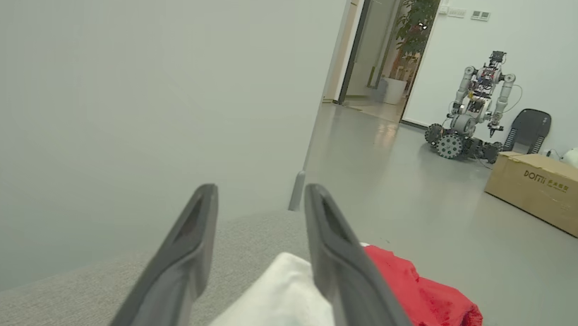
Who's closer to the camera, the surface at (x=310, y=113) or the cardboard box?
the surface at (x=310, y=113)
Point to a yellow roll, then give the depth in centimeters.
can't see any yellow roll
The surface at (x=180, y=10) is it farther from camera than the surface at (x=496, y=143)? (yes/no)
no
